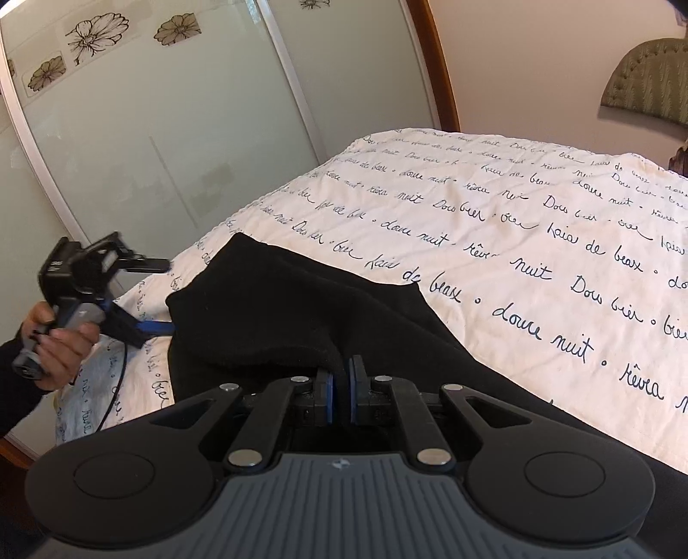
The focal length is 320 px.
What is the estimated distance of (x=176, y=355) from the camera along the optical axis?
0.306 metres

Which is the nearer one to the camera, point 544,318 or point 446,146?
point 544,318

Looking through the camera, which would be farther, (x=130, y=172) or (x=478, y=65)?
(x=478, y=65)

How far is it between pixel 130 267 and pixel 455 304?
1.077 ft

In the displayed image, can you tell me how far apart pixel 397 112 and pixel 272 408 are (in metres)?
1.407

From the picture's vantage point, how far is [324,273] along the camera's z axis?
1.069 feet

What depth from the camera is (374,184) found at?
494 millimetres

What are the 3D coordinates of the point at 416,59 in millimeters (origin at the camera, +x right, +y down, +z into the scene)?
(335, -1074, 1179)

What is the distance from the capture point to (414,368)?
0.191 metres

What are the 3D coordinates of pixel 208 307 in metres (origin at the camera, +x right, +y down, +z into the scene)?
(-0.149, 0.018, 0.330)

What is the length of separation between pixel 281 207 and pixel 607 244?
19.08 inches

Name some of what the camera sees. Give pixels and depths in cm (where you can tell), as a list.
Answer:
- bedspread (516,224): 31.2 cm
- black cable (117,387)
- pants (280,301)

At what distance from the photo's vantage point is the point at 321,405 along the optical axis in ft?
0.297

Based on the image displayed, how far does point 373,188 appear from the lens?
1.590 feet

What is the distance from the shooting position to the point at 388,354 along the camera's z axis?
20.3 centimetres

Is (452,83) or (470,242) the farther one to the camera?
(452,83)

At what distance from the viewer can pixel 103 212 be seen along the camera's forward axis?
2.146 ft

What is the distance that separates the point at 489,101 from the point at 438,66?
0.296m
